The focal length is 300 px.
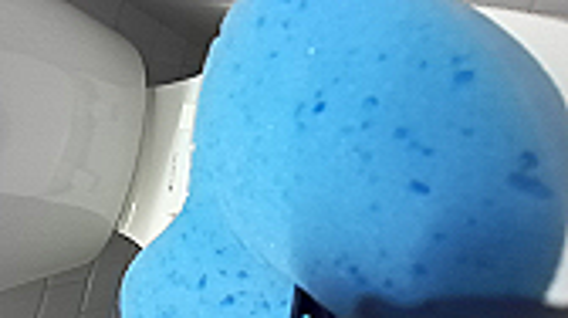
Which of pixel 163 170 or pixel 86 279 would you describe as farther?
pixel 86 279

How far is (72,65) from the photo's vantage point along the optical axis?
352 mm

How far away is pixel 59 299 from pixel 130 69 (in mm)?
478

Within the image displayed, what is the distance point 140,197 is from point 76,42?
211mm

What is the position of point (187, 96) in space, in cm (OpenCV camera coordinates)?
(-11.9, -8.8, 39.6)

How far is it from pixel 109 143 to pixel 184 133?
0.316 feet

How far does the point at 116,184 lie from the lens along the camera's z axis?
394mm

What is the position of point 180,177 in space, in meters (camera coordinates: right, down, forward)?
(-0.122, 0.021, 0.379)

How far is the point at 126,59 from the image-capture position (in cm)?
40.4

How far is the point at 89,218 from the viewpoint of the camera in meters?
0.383

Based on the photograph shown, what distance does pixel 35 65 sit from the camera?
1.065 ft

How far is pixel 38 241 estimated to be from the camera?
352 millimetres

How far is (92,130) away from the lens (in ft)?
1.211

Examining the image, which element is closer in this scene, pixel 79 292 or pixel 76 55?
pixel 76 55

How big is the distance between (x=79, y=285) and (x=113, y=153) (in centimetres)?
37.4

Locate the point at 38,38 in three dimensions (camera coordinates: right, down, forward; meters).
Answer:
(-0.265, -0.137, 0.328)

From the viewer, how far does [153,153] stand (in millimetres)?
410

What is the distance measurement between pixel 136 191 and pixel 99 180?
51 millimetres

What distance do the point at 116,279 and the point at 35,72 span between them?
480 mm

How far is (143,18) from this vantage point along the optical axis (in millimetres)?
544

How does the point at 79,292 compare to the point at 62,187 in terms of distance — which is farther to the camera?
the point at 79,292
